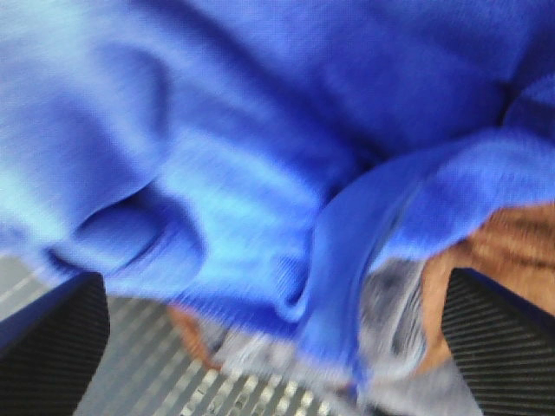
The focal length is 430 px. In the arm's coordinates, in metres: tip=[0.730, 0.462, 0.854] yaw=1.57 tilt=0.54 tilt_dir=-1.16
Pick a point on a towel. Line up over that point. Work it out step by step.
Towel: at (261, 146)
Going straight down, the gripper lands at: (307, 256)
Error right in the image ≈ -0.029 m
Error up in the image ≈ 0.022 m
Image right, in the arm's axes = (cos(yaw), sin(yaw)) = (cos(1.57), sin(1.57)) = (0.001, 1.000)
Image up, in the arm's axes = (-sin(yaw), cos(yaw)) = (-1.000, 0.001)
Move = error right * image right + error up * image up = -0.029 * (0.001, 1.000) + 0.022 * (-1.000, 0.001) = (-0.022, -0.029) m
New position = tip + move = (0.730, 0.462) + (-0.022, -0.029) = (0.708, 0.433) m
Distance to move = sqrt((-0.022)^2 + (-0.029)^2) = 0.036 m
Lined up before moving (within 0.02 m)? 0.036 >= 0.02, so no
